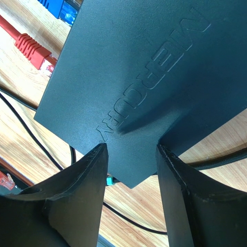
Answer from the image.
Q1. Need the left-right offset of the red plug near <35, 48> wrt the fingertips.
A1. left: 6.7 centimetres

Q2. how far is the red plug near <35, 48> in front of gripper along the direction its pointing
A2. 5.1 centimetres

